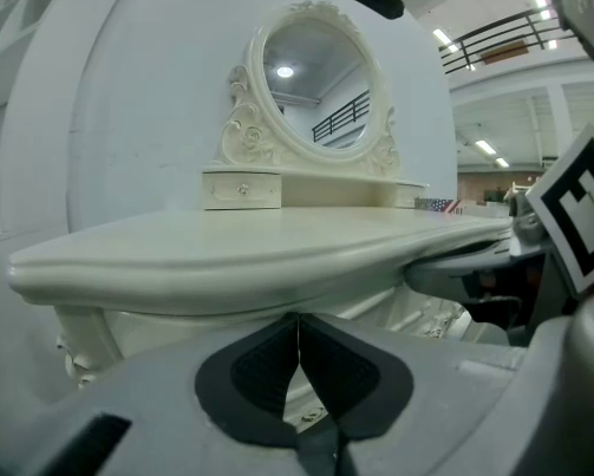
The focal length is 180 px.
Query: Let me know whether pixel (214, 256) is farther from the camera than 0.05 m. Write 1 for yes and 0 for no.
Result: 1
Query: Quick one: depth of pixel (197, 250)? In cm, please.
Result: The camera is 9.5 cm from pixel (197, 250).
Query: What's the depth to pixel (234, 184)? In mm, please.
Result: It's about 339 mm away.
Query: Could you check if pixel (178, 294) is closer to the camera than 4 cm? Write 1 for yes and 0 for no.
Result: 0
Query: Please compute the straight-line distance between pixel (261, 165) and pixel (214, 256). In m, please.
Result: About 0.440 m, straight-line.
